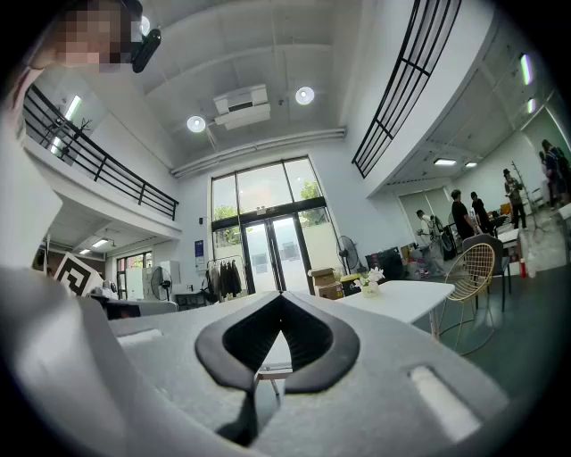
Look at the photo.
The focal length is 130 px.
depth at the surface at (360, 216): 3257 mm
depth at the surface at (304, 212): 3762 mm
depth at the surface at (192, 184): 4036 mm
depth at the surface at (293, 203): 3789 mm
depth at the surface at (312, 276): 2841 mm
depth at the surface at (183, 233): 3554 mm
